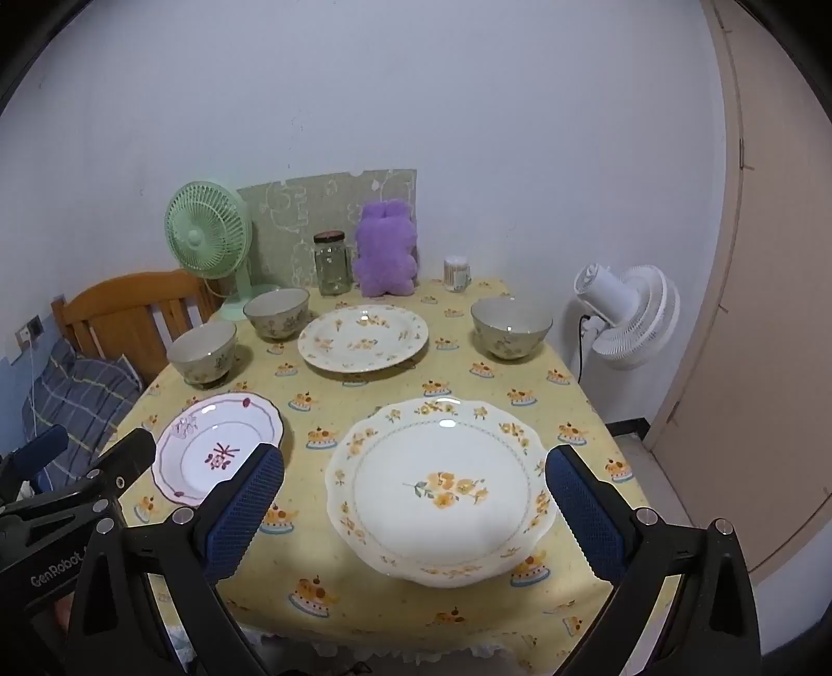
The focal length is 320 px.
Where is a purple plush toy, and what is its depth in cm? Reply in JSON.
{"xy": [385, 233], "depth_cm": 64.8}
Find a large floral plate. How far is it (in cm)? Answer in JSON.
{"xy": [437, 491], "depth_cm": 28.8}
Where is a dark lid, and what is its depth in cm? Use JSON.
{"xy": [330, 235], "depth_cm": 65.4}
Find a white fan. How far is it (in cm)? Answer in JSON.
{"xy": [634, 308], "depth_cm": 63.0}
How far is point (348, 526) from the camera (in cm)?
23.4
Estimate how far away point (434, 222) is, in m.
0.723
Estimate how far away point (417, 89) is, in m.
0.539
